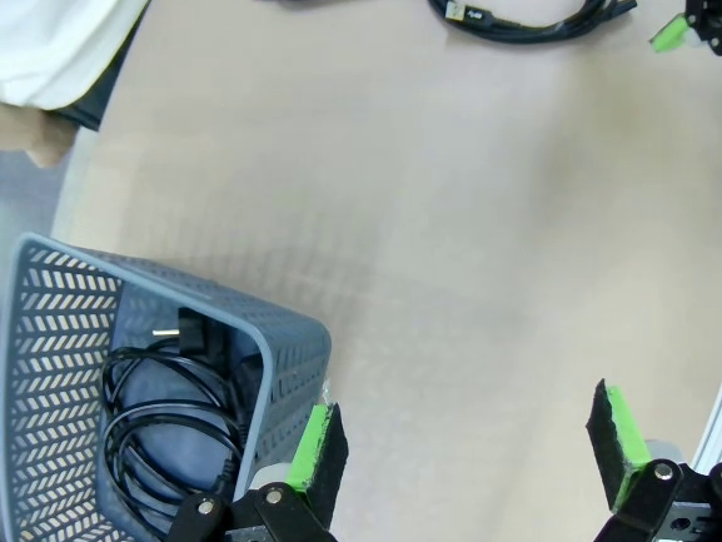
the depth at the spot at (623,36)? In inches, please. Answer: 11.3in
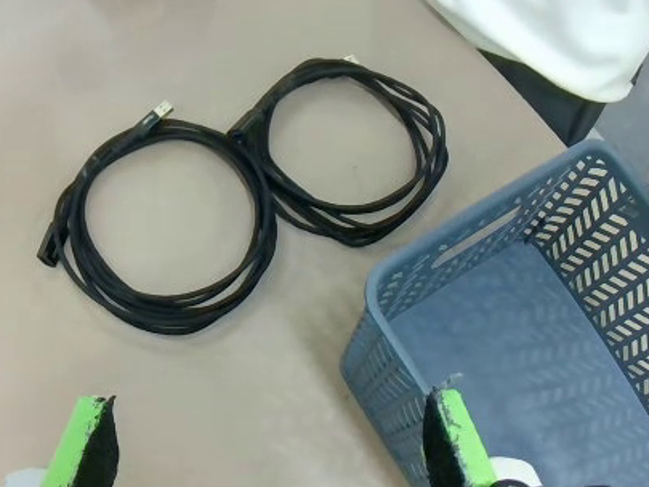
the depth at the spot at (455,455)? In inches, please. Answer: 4.3in
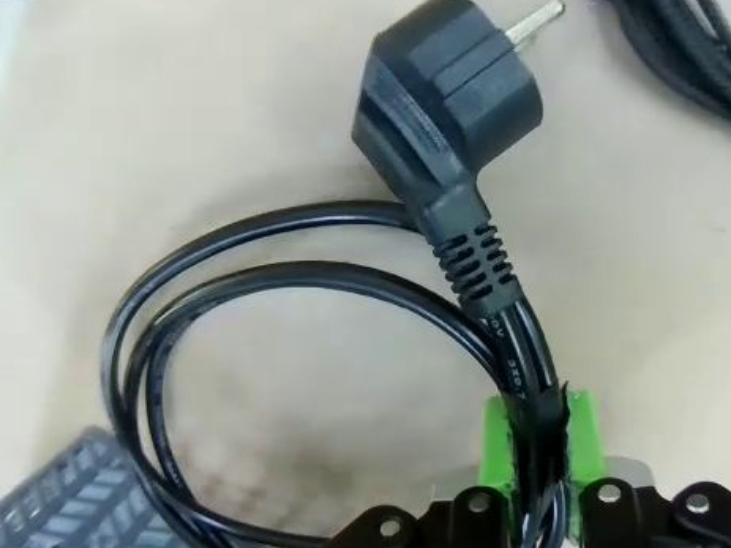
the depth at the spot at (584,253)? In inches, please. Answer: 5.9in
